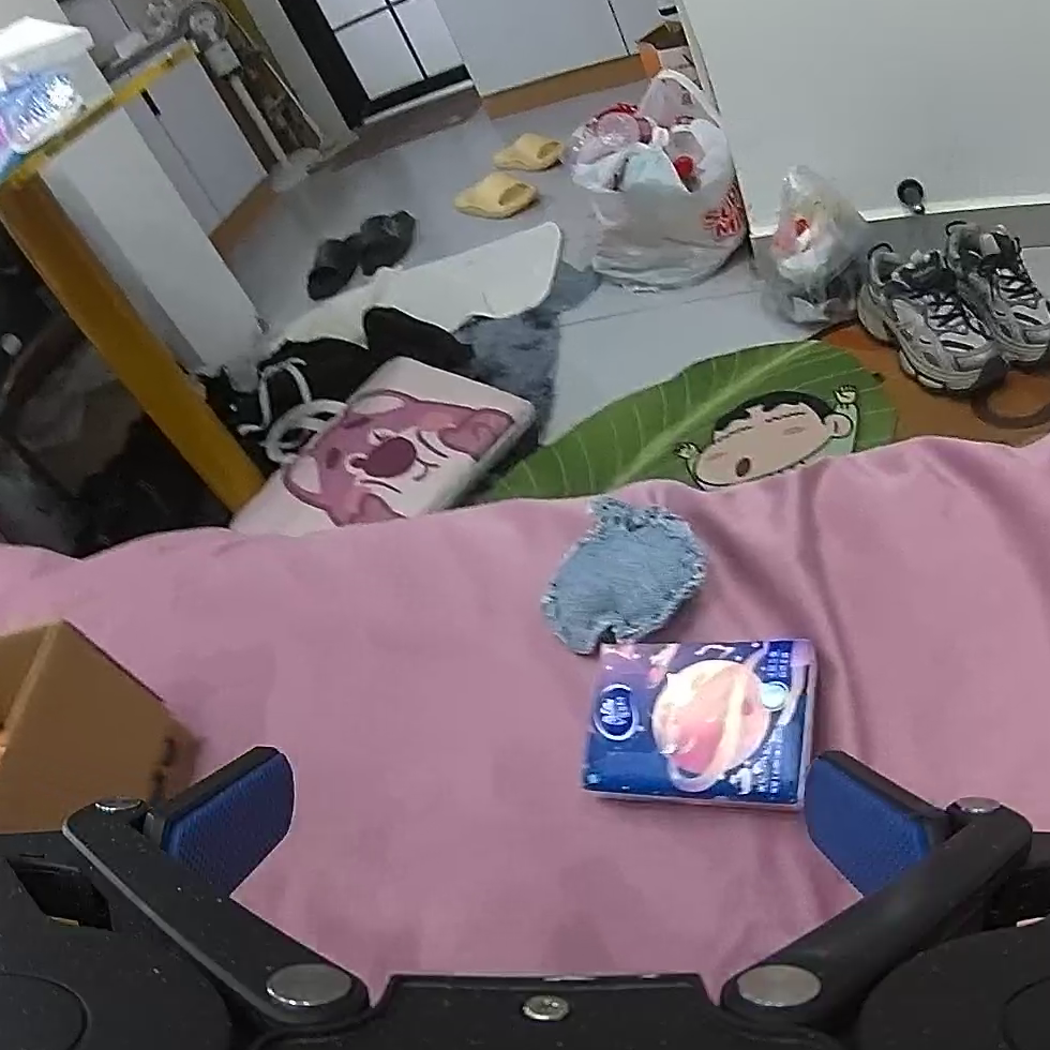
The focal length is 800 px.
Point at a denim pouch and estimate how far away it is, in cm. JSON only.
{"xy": [628, 587], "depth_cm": 27.9}
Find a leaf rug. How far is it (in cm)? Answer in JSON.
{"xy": [738, 414], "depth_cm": 99.4}
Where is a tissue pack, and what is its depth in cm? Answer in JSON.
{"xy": [701, 724], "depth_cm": 23.7}
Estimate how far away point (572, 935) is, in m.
0.23
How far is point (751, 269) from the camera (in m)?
1.18
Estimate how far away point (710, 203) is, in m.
1.09
